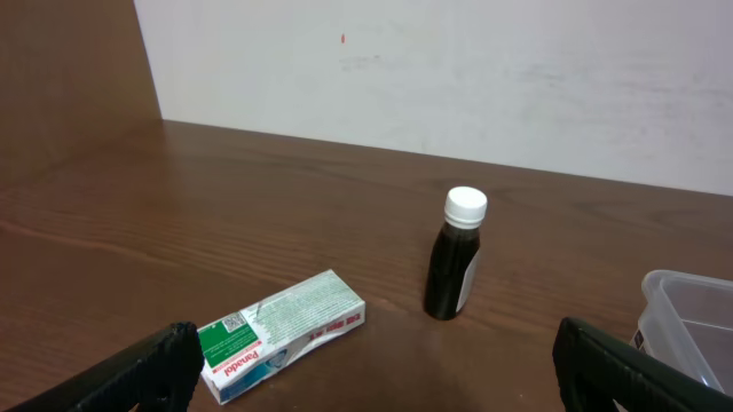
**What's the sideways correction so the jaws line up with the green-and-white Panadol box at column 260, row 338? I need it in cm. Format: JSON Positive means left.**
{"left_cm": 7.5}

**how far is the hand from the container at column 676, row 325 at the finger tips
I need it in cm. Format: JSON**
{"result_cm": 18.9}

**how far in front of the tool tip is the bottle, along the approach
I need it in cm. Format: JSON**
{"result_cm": 17.0}

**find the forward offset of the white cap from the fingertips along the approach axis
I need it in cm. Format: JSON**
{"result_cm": 17.5}

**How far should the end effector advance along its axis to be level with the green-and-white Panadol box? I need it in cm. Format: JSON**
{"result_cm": 11.9}

